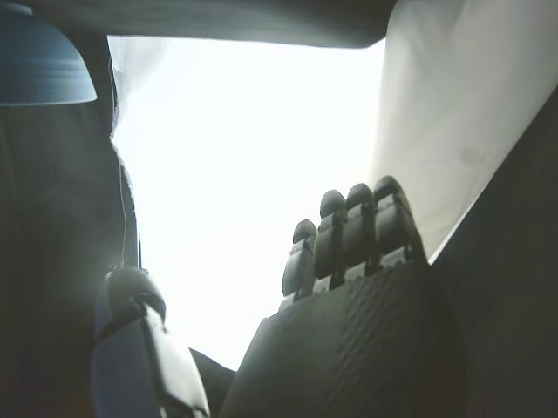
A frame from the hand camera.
* **front-most of pixel (4, 259), pixel (503, 58):** Pixel (503, 58)
* **spatial distance pixel (503, 58) to pixel (21, 140):** 0.902 m
* **pixel (37, 314) / pixel (497, 17) distance:** 1.093 m
* **foreground pick, pixel (21, 140) vs pixel (75, 256):** Pixel (21, 140)
